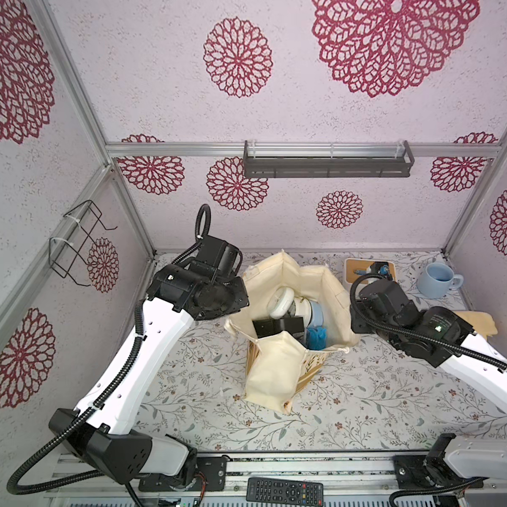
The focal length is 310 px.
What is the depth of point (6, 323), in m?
0.592
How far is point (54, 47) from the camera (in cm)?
73.7
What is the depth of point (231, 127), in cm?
91.1
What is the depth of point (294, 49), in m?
0.766
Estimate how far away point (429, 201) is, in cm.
112.1
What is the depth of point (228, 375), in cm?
91.6
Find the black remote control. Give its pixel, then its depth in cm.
(304, 493), 71.9 cm
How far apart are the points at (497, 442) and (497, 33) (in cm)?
90.2
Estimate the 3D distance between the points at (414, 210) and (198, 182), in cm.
76.6
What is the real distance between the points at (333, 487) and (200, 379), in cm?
44.6
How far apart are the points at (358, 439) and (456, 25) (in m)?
1.026
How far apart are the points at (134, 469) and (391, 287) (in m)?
0.466
